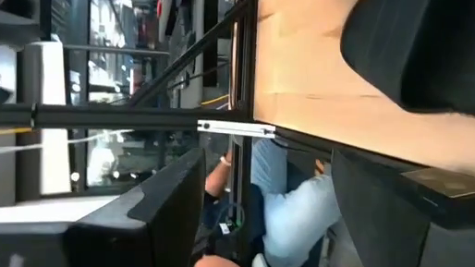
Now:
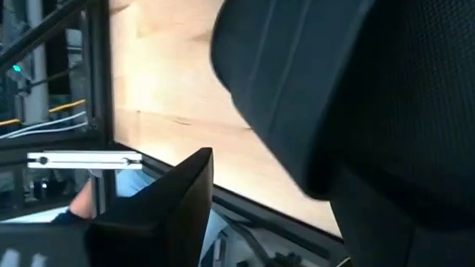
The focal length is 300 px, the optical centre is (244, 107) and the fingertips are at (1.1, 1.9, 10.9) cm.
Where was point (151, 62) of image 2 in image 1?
[289, 55]
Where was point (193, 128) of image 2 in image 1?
[321, 101]
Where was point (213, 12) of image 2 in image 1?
[344, 14]
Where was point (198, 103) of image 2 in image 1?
[326, 82]
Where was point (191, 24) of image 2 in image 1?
[323, 24]
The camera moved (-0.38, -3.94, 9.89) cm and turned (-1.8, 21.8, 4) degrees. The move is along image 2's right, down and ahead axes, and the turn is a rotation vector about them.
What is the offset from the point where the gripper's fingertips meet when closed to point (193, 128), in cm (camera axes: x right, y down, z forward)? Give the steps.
Match in image 1: (321, 101)
Lens distortion: small
Without the rotation = (321, 101) rotated by (1.8, -21.8, -4) degrees = (204, 90)
Disparity in y = 90 - 128 = -38 px
Pixels from centre = 90 - 107 = -17 px
Depth = (focal length * move down - pixels from centre * move ahead) / disparity = (300 * (-3.94) - (-17) * 9.89) / (-38) = (-1182 - (-168.13)) / (-38) = -1013.87 / (-38) = 26.7 cm
Right of the camera = (x - centre x) * depth / focal length = (193 - 244) * 26.7 / 300 = -4.5 cm
Down from the camera = (y - centre y) * depth / focal length = (128 - 107) * 26.7 / 300 = 1.9 cm
Offset = (right, down, depth) - fingertips = (-4.5, 1.9, 26.7) - (1.1, 1.9, 10.9) = (-5.6, 0.0, 15.8) cm
Between the fingers? no
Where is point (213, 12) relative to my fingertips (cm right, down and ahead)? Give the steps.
Match in image 1: (344, 14)
Lens distortion: small
Without the rotation = (344, 14) rotated by (1.8, -21.8, -4) degrees = (220, 5)
Disparity in x = 220 - 213 = 7 px, too small to triangulate
Depth by eye ≈ 23.3 cm
Right of the camera = (x - centre x) * depth / focal length = (213 - 244) * 23.3 / 300 = -2.4 cm
Down from the camera = (y - centre y) * depth / focal length = (12 - 107) * 23.3 / 300 = -7.4 cm
Offset = (right, down, depth) - fingertips = (-2.4, -7.4, 23.3) - (1.1, 1.9, 10.9) = (-3.5, -9.3, 12.4) cm
Between the fingers? no
